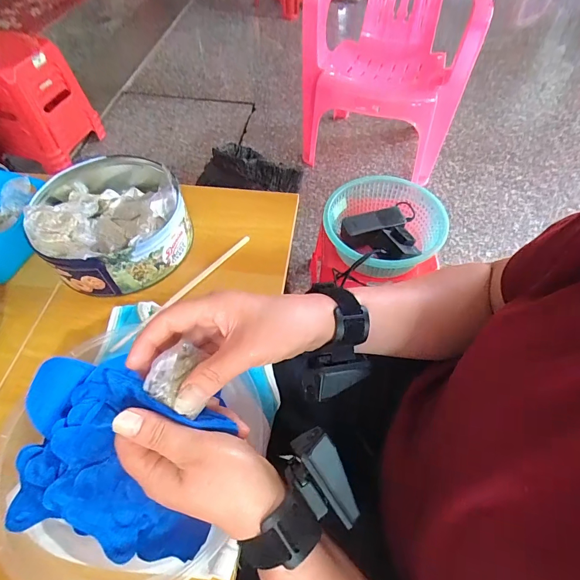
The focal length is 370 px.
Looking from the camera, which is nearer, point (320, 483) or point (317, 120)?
point (320, 483)

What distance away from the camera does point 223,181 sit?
93.6 cm

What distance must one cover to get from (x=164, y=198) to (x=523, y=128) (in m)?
1.446

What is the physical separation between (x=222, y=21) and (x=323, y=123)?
37.36 inches

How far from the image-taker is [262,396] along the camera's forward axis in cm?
37.9

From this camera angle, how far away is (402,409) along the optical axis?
375mm

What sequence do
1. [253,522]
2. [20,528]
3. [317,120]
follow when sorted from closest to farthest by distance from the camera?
[253,522], [20,528], [317,120]

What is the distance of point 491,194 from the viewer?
1.203 m

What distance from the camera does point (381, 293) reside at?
348mm

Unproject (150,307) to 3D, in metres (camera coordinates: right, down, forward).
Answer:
(-0.170, 0.022, 0.452)

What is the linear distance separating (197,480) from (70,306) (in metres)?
0.327

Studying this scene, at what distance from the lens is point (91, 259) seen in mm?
416

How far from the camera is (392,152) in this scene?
4.357 ft

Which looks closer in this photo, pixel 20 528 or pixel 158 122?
pixel 20 528

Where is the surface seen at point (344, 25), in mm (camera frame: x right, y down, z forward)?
(283, -1383, 1935)

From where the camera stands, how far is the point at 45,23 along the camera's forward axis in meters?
1.708

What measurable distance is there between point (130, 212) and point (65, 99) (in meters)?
1.032

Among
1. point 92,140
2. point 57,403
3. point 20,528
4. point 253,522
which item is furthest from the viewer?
point 92,140

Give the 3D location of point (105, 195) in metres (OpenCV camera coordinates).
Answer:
(-0.262, -0.134, 0.526)

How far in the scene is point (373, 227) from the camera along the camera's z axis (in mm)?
757

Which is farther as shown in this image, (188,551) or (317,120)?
(317,120)

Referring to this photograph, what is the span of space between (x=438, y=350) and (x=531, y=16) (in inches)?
106.34

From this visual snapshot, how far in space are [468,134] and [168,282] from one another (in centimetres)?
132.9
